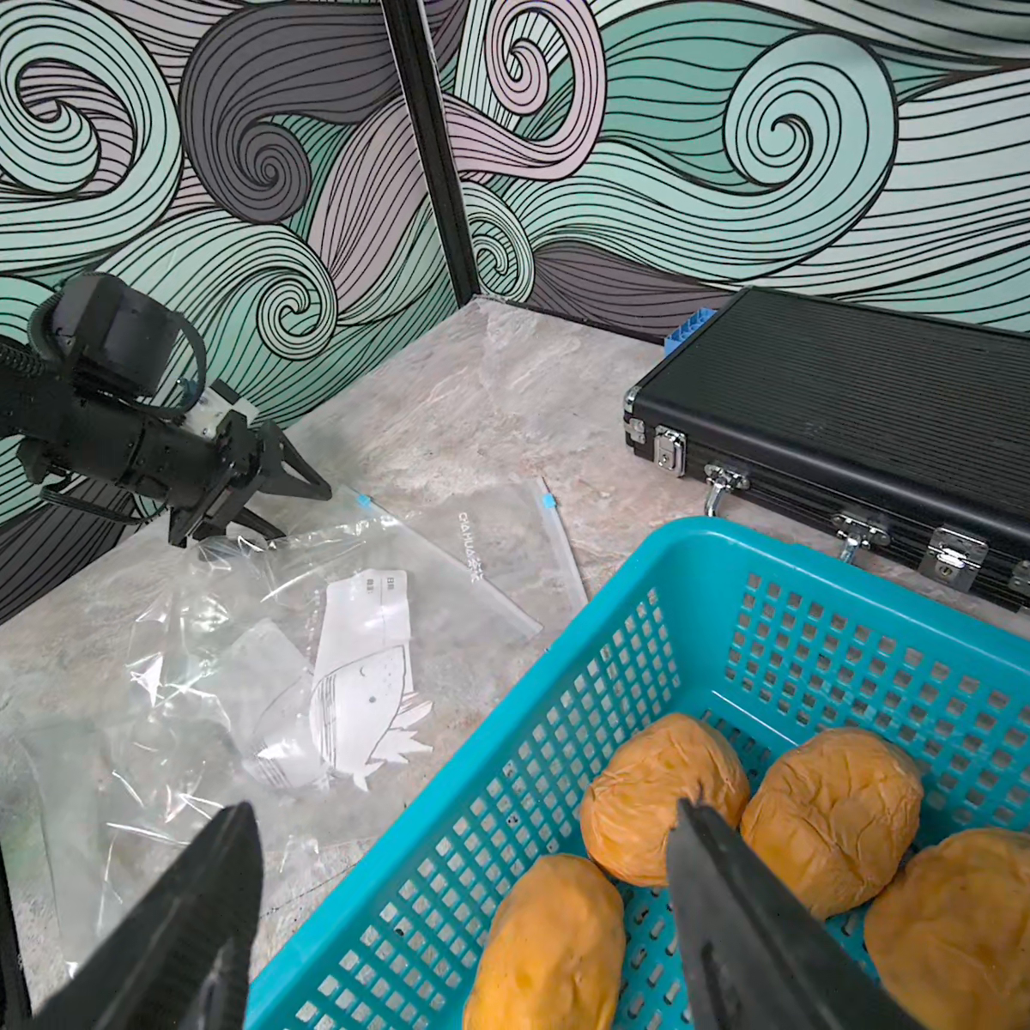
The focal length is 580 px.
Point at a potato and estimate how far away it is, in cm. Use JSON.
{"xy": [548, 974], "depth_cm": 24.0}
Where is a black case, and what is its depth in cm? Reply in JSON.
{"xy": [936, 438], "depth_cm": 38.8}
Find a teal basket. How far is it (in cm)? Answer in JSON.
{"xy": [736, 631], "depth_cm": 33.8}
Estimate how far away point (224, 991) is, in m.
0.083
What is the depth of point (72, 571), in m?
0.669
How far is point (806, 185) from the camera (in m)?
0.502
